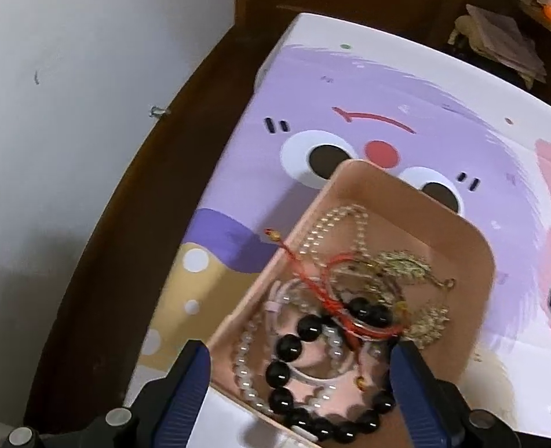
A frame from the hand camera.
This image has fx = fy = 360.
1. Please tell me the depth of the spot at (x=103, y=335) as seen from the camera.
81.0 cm
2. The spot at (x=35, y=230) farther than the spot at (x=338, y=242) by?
39.0 cm
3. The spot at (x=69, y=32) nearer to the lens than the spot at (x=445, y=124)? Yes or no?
no
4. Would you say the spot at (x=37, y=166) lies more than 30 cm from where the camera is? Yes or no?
yes
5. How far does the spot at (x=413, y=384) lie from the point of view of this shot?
8.7 cm
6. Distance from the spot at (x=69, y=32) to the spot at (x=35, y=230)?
41.9 cm
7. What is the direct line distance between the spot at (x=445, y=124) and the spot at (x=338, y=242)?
20.8 cm
